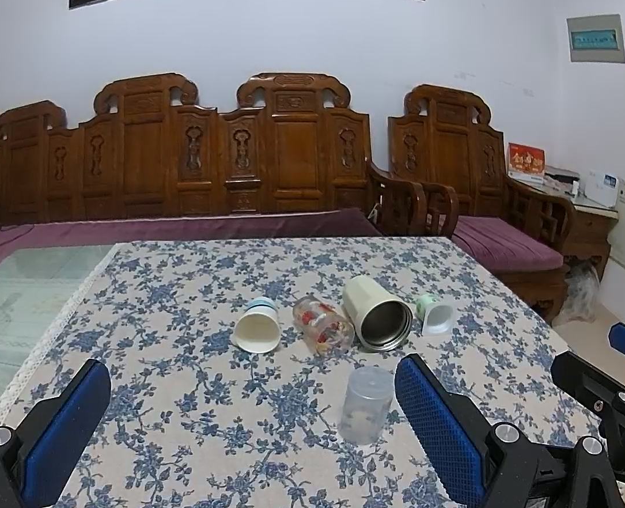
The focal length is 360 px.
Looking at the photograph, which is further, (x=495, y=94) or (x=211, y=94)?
(x=495, y=94)

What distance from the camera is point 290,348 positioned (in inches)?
21.53

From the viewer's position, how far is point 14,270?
708mm

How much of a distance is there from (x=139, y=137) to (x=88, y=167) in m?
0.296

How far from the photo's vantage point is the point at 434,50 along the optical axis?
1541 mm

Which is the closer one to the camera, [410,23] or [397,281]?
[397,281]

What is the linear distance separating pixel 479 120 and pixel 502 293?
1306 millimetres

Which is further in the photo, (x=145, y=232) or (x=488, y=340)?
(x=145, y=232)

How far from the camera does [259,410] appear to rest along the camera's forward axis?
0.418m

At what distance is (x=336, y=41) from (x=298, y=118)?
0.438m

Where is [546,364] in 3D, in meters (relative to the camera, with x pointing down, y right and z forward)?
(0.188, 0.425, 0.508)

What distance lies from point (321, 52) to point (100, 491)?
1.735 meters

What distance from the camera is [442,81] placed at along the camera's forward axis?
160.1 centimetres

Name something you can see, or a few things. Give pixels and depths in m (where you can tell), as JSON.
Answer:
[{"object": "small green-and-white cup", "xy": [435, 314], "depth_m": 0.586}, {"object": "carved wooden bench", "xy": [197, 169], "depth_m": 1.512}, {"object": "printed glass", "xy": [322, 325]}, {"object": "table", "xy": [197, 445], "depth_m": 0.353}, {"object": "clear plastic cup", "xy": [366, 405]}, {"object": "cream steel tumbler", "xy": [377, 314]}]

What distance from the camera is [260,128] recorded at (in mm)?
1527

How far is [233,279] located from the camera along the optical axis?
749mm

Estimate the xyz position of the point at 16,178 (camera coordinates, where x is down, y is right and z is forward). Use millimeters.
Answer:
(-418, -1525, 1344)

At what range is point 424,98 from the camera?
1604 millimetres
